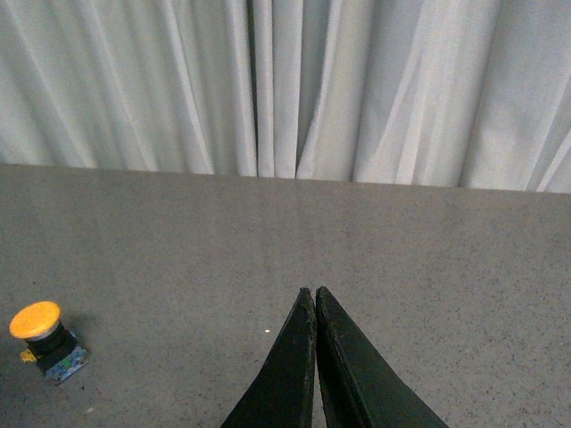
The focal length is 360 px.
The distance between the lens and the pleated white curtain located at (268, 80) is 56.8 centimetres.
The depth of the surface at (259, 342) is 36.4 centimetres.
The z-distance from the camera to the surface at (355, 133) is 62.3 centimetres.
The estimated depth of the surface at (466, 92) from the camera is 55.3 centimetres.
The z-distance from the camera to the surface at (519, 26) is 46.8 centimetres.
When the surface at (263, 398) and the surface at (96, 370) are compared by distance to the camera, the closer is the surface at (263, 398).
